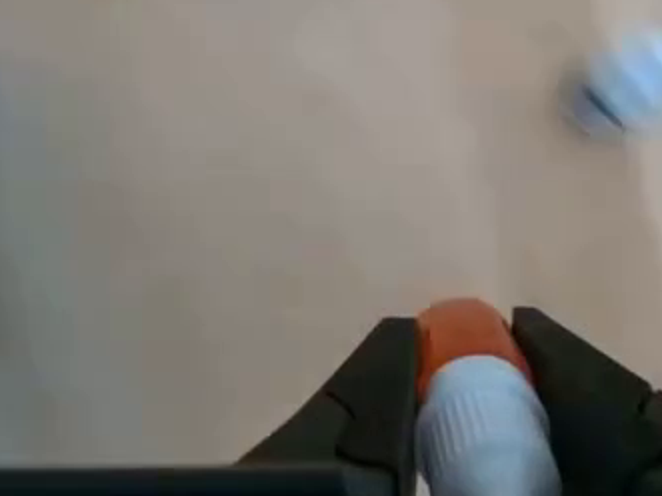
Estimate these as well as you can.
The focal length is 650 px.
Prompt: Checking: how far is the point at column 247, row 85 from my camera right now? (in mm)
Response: Its depth is about 195 millimetres.

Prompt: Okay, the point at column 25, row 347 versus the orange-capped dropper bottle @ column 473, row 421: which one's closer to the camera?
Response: The orange-capped dropper bottle @ column 473, row 421.

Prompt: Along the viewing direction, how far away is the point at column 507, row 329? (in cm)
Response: It's 9.7 centimetres away.

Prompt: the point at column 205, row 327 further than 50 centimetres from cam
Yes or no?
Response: No.

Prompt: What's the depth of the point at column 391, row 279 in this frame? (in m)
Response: The point at column 391, row 279 sits about 0.194 metres away.

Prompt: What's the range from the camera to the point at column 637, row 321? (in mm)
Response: The point at column 637, row 321 sits about 189 millimetres away.

